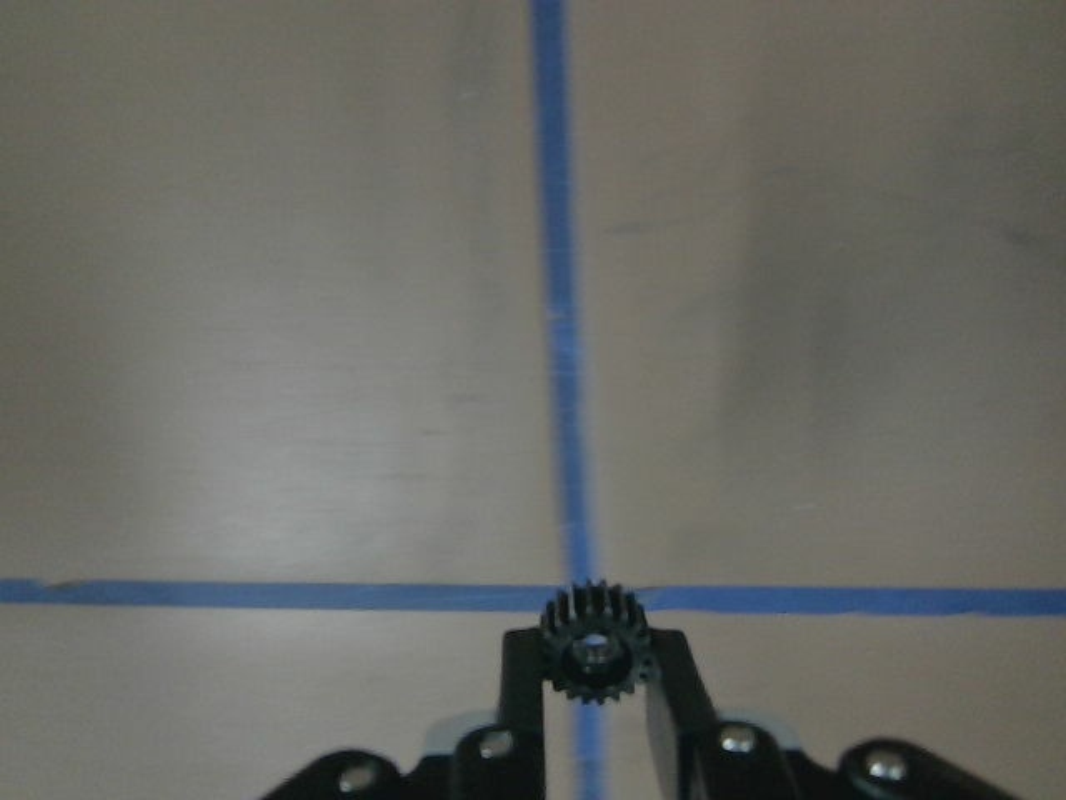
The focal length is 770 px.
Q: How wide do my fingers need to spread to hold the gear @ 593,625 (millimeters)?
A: 21
